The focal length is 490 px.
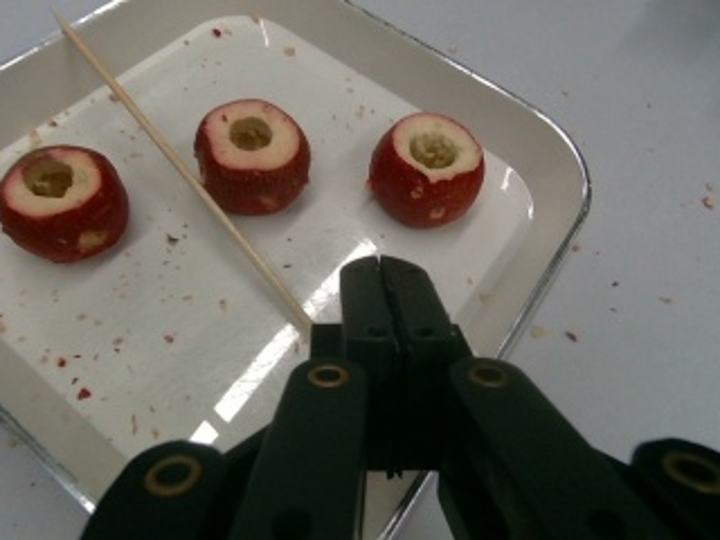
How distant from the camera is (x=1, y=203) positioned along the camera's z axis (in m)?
0.106

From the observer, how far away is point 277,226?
13.4 cm

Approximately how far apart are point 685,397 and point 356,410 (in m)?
0.113

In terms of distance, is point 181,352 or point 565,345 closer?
point 181,352

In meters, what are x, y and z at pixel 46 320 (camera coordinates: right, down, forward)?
(-0.076, 0.012, 0.112)

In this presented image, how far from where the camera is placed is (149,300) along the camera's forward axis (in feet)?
0.388

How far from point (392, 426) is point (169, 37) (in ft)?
0.494

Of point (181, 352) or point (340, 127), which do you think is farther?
point (340, 127)

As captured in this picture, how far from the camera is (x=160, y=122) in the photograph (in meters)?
0.145

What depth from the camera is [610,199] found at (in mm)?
163

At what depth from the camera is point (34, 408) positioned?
0.097 meters

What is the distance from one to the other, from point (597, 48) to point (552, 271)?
12.9 cm

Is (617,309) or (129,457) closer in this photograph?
(129,457)

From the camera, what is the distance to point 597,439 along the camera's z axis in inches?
4.88

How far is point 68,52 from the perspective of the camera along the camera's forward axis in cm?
13.7

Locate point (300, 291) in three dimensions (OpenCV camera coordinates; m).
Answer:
(-0.016, 0.006, 0.126)

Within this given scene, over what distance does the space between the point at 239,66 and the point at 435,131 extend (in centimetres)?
7.4
